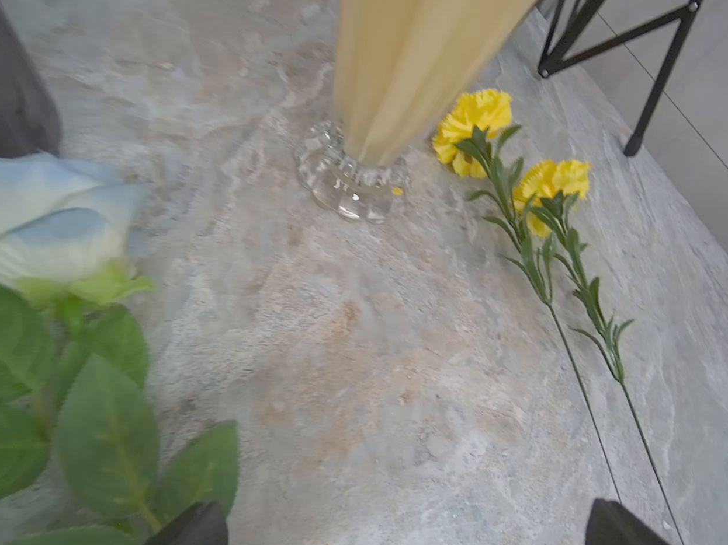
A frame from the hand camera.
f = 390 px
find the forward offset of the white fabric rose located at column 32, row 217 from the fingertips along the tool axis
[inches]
Approx. 3.3 in
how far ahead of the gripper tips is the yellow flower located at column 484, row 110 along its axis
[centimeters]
Approx. 29.3 cm
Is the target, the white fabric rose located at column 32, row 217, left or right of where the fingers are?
Left
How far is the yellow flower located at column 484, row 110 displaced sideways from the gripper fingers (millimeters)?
Right by 62 mm
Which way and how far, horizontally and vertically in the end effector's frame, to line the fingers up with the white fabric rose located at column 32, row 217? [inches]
Left by 5.7 in, up by 1.7 in
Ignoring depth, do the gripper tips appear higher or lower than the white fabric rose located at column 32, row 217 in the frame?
Lower
